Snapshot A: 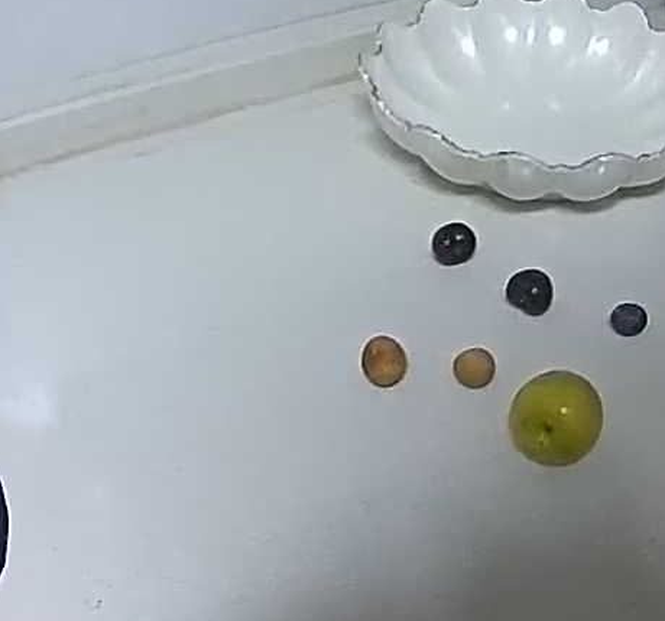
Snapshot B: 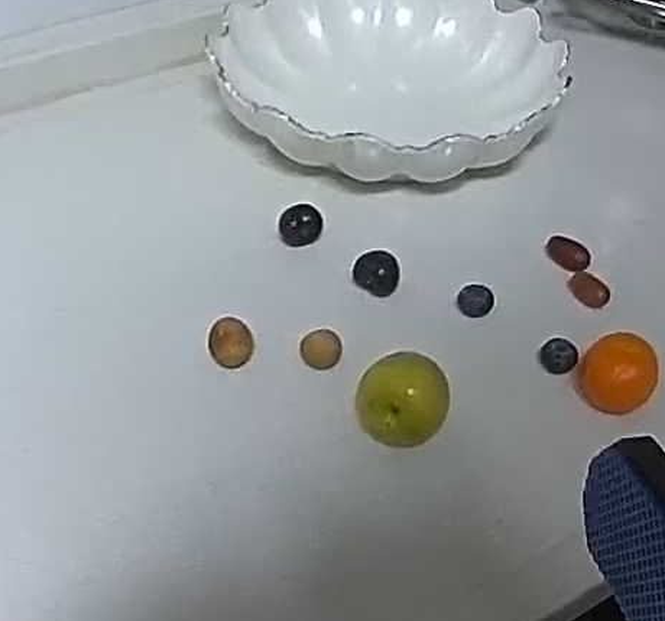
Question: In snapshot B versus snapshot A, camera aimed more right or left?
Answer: Right.

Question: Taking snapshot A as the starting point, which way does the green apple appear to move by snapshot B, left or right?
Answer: Left.

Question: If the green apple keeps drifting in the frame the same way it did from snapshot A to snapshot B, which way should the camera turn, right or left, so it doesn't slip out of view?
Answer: Left.

